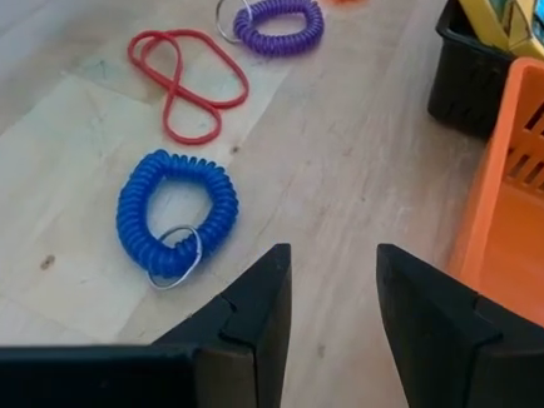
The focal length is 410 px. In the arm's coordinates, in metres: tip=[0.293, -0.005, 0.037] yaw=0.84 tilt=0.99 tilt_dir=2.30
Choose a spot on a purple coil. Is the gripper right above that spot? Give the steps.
Purple coil: at (281, 23)
Spot straight below the gripper: (304, 311)
Error right in the picture ≈ -0.014 m
Error up in the picture ≈ 0.166 m
Picture right, in the arm's axes = (cos(yaw), sin(yaw)) = (cos(0.84), sin(0.84)) = (0.667, 0.745)
Picture up, in the arm's axes = (-sin(yaw), cos(yaw)) = (-0.745, 0.667)
Move = error right * picture right + error up * picture up = -0.014 * (0.667, 0.745) + 0.166 * (-0.745, 0.667) = (-0.133, 0.100) m
Target = tip + move = (0.293, -0.005) + (-0.133, 0.100) = (0.160, 0.095) m
Length of the move = sqrt((-0.133)^2 + 0.100^2) = 0.166 m
Lined up (within 0.02 m)? 0.166 >= 0.02, so no
